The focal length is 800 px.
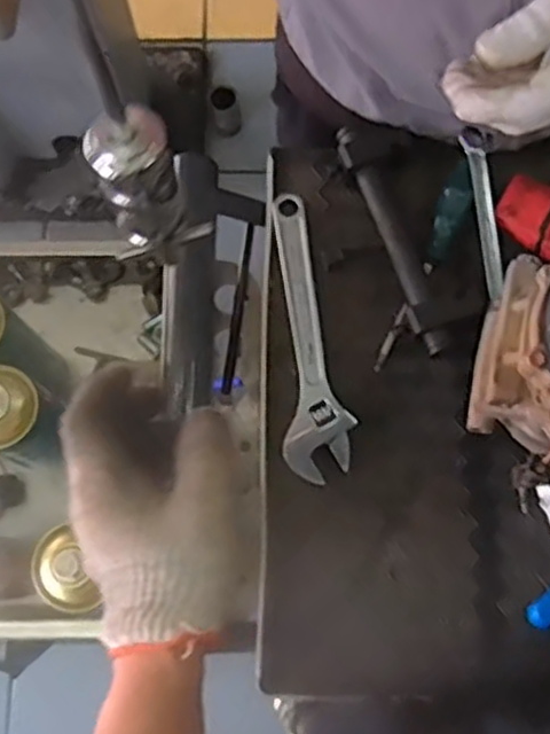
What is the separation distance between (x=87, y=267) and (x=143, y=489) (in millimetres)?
385

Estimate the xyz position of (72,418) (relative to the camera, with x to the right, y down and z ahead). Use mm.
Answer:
(-112, 29, 444)

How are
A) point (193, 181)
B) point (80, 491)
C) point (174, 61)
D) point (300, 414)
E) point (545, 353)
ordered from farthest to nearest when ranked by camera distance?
point (174, 61), point (193, 181), point (300, 414), point (545, 353), point (80, 491)

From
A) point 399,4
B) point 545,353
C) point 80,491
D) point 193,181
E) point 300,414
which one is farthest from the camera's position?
point 193,181

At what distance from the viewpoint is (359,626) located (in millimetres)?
592

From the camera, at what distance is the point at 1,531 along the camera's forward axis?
70.5 centimetres

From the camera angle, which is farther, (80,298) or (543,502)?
(80,298)

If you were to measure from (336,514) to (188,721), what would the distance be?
244 millimetres

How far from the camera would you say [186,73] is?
1720 mm

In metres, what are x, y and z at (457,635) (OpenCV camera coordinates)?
(0.137, 0.201, 0.585)

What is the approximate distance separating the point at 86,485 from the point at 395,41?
0.402 meters

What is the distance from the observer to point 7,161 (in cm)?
147.6

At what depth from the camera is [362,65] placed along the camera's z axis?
0.653 metres

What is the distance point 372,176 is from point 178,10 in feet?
4.243

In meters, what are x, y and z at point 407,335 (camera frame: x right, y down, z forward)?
(0.108, -0.024, 0.651)

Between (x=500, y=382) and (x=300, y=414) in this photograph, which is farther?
(x=300, y=414)

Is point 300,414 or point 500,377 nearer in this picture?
point 500,377

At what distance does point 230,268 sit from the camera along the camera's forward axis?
2.640ft

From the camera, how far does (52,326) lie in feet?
2.520

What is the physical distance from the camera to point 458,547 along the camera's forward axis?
2.008 ft

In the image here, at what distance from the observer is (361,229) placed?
2.264 feet

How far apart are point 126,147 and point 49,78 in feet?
3.315

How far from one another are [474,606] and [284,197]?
36.9 cm
